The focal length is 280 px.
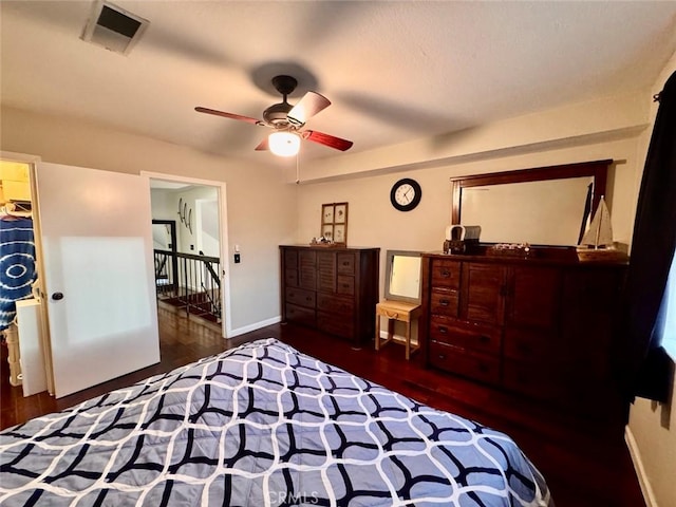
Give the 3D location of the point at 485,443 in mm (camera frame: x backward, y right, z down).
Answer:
(-1122, 595, 766)

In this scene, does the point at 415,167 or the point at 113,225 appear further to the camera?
the point at 415,167

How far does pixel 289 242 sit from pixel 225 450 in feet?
11.9

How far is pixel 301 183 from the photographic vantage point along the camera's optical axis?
4.33 meters

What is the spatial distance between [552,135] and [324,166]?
2.49m

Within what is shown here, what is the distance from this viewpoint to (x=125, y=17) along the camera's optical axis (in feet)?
4.28

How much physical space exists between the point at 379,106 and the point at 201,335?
357cm

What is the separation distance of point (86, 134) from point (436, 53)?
3032 millimetres

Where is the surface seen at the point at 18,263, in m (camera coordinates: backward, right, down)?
(-3.15, -3.63, 0.11)

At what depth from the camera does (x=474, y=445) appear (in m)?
1.10

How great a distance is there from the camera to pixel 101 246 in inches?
101

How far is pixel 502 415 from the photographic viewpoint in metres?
2.19

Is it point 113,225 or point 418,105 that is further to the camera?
point 113,225

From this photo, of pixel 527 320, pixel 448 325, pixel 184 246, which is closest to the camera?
pixel 527 320

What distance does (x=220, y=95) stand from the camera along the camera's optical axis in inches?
80.0

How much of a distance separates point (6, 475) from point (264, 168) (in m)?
3.70

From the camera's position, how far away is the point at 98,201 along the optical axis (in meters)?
2.51

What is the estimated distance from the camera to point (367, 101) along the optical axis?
7.07 feet

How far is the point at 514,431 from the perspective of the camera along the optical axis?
2023mm

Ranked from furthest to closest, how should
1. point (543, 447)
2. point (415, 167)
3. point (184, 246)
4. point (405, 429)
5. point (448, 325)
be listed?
point (184, 246), point (415, 167), point (448, 325), point (543, 447), point (405, 429)

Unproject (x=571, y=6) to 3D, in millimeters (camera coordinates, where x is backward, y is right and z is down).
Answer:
(-1239, 1044, -1100)

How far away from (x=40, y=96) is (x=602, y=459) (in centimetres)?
458

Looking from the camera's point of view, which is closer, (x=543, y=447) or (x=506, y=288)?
(x=543, y=447)
